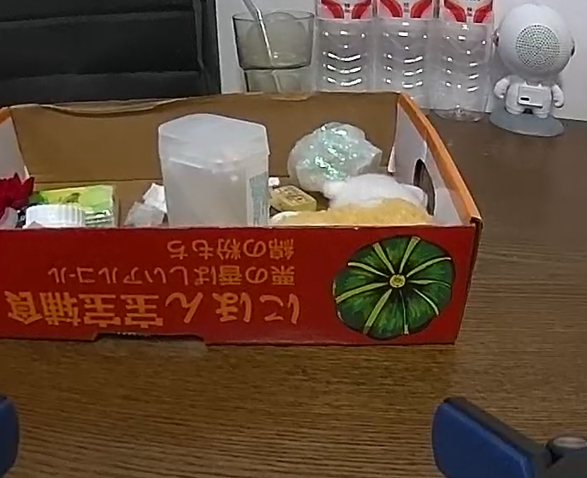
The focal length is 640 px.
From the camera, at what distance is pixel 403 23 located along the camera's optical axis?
62.0cm

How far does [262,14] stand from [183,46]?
4.79 inches

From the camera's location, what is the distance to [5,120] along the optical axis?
0.48 metres

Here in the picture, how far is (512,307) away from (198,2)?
0.42m

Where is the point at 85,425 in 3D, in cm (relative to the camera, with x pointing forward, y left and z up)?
(27.1, 9.4, -8.5)

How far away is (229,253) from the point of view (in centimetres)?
29.4

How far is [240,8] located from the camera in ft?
2.25

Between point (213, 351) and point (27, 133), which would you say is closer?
point (213, 351)

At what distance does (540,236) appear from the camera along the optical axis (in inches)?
17.11

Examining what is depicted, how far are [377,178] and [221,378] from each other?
0.525 feet

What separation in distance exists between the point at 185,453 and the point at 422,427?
4.14 inches

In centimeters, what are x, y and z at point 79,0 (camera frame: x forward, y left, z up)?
(58.5, 21.2, 24.2)

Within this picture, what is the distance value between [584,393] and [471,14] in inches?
17.25

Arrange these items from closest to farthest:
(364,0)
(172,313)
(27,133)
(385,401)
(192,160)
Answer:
(385,401)
(172,313)
(192,160)
(27,133)
(364,0)

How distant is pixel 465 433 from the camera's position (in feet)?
0.40

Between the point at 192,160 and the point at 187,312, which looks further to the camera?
the point at 192,160

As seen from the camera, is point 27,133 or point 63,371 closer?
point 63,371

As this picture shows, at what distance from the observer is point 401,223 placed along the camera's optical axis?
31.8 centimetres

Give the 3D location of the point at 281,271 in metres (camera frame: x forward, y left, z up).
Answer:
(0.299, 0.006, -0.015)

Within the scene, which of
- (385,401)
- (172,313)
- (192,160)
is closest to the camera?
(385,401)

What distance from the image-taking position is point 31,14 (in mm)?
592

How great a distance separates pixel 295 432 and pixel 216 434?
0.114 ft

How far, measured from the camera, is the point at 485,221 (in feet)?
1.50
